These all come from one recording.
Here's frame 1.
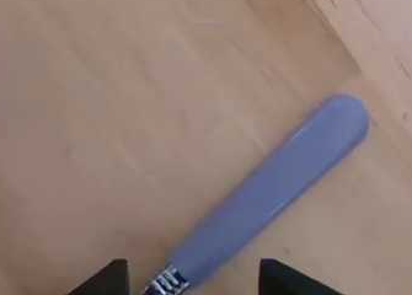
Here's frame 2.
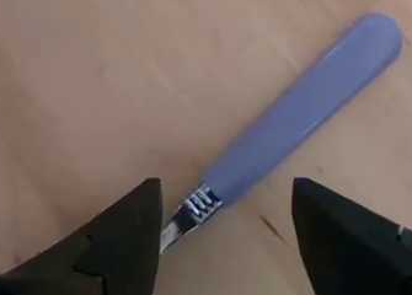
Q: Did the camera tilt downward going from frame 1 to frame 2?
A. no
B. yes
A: B
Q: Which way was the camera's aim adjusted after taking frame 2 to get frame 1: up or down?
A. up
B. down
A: A
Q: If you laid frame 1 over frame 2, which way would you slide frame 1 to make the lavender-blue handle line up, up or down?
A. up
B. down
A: A
